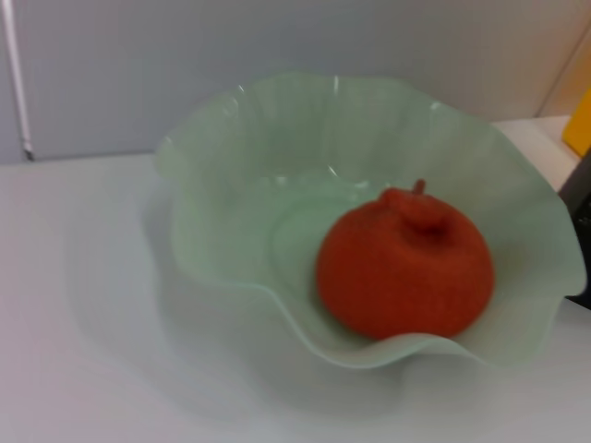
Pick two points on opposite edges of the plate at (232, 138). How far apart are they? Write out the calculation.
Actual size ≈ 20.9 cm
Edge pixels: (196, 111), (547, 327)
Size in pixels = √((547 − 196)² + (327 − 111)²) = 412 px
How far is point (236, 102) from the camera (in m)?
0.336
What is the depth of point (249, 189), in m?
0.353
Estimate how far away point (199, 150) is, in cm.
31.2
